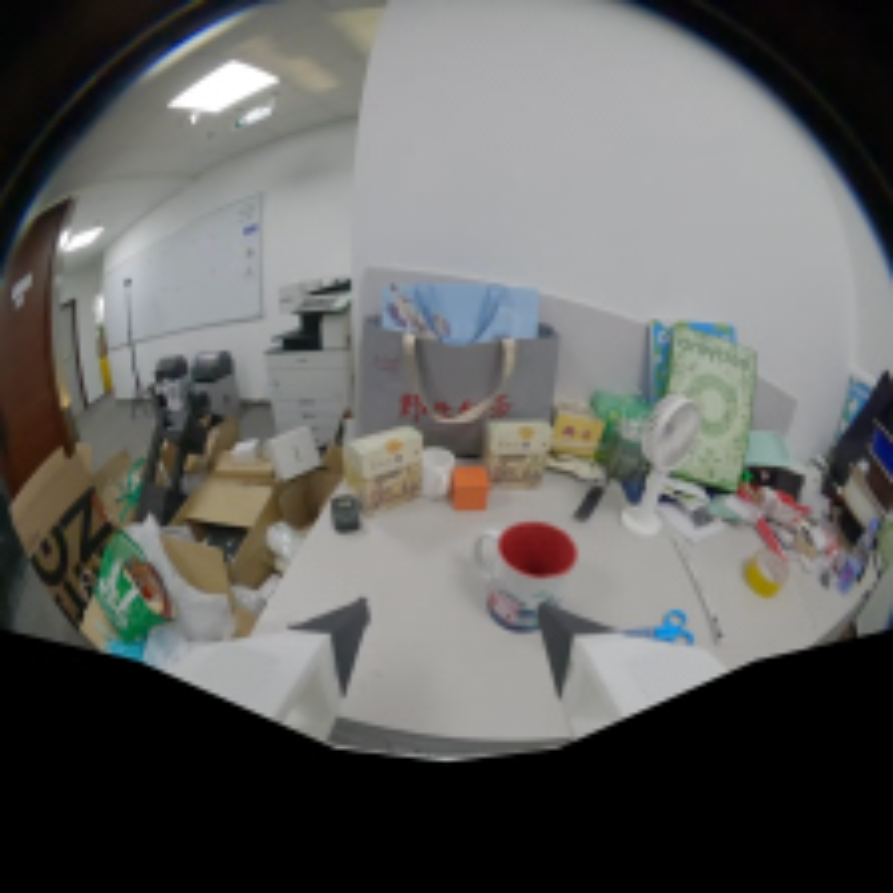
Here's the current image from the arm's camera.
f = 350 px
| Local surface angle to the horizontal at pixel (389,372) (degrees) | 90 |
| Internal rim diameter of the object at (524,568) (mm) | 76 |
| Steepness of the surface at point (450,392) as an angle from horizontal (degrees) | 83 |
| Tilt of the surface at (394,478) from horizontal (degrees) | 88 |
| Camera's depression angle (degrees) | 28 |
